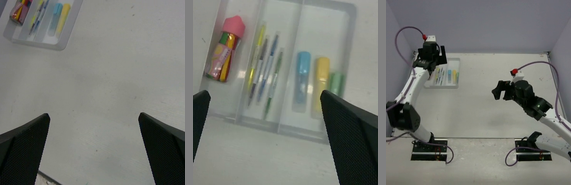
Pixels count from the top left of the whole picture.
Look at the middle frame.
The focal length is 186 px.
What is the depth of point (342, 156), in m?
0.11
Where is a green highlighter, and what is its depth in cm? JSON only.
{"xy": [336, 84], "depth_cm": 36.0}
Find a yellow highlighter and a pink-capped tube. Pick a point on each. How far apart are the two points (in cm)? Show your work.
Yellow highlighter: at (322, 80), depth: about 36.6 cm
Pink-capped tube: at (225, 54), depth: about 35.4 cm
Gap across the image: about 19.5 cm
Depth gap = 36.6 - 35.4 = 1.2 cm
Straight-line distance = sqrt(gap across the image^2 + depth gap^2) = sqrt(19.5^2 + 1.2^2) = 19.5 cm
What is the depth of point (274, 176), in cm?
36.2
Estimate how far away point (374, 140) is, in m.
0.07
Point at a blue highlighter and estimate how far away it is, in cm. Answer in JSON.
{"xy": [302, 78], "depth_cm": 37.6}
